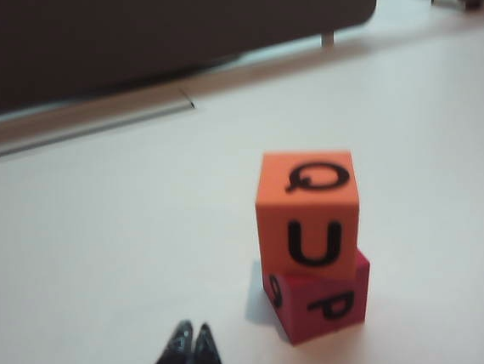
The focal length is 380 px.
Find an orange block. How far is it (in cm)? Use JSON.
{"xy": [307, 213], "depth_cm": 19.8}
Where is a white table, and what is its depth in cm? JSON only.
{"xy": [81, 251], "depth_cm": 34.5}
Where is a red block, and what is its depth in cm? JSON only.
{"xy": [320, 302], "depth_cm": 22.9}
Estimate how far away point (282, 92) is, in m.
0.604
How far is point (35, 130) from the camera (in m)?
0.594
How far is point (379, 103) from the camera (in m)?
0.525
